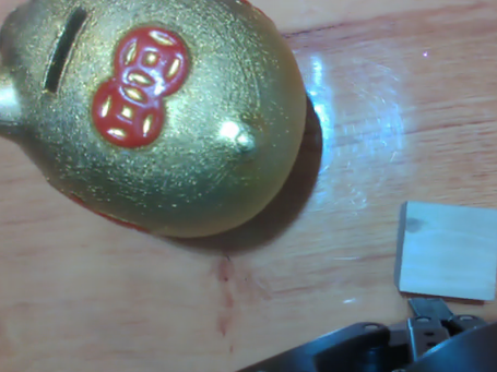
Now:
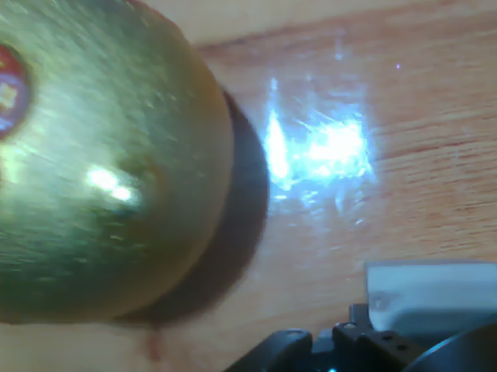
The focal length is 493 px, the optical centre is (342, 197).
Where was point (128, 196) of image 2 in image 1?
[246, 141]
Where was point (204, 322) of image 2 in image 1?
[267, 254]
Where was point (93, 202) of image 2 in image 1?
[223, 144]
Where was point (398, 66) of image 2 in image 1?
[431, 56]
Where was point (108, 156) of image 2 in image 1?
[235, 112]
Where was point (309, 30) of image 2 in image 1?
[362, 24]
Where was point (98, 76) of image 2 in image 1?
[230, 56]
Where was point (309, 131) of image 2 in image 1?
[358, 106]
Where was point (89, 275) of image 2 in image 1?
[212, 196]
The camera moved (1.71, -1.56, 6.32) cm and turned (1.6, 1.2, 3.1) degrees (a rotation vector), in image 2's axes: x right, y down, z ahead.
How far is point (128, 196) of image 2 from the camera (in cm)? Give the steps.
In image 1: (246, 141)
Lens distortion: small
Corrected for the turn = (246, 141) rotated by (-1.6, -1.2, -3.1) degrees = (233, 160)
Shift in x = 233 - 128 = 105 px
Pixels from centre = 233 - 342 = -109 px
Depth = (focal length * move right - pixels from centre * move ahead) / shift = (493 * 1.71 - (-109) * 6.32) / 105 = (843.03 - (-688.88)) / 105 = 1531.91 / 105 = 14.6 cm
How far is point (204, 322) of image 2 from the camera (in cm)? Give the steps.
In image 1: (267, 254)
Lens distortion: small
Corrected for the turn = (267, 254) rotated by (-1.6, -1.2, -3.1) degrees = (260, 272)
Shift in x = 260 - 204 = 56 px
Pixels from centre = 260 - 342 = -82 px
Depth = (focal length * move right - pixels from centre * move ahead) / shift = (493 * 1.71 - (-82) * 6.32) / 56 = (843.03 - (-518.24)) / 56 = 1361.27 / 56 = 24.3 cm
